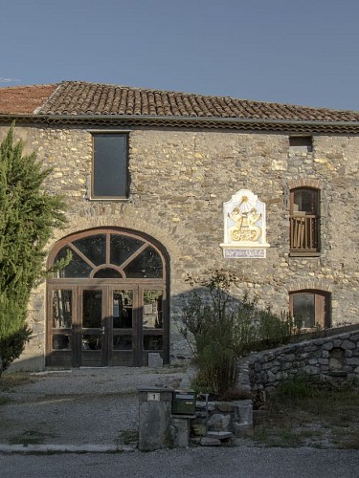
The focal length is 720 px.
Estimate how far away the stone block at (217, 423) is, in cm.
899.2
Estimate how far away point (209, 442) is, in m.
8.703
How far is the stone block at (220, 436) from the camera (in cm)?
876.6
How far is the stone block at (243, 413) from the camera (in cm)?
902.3
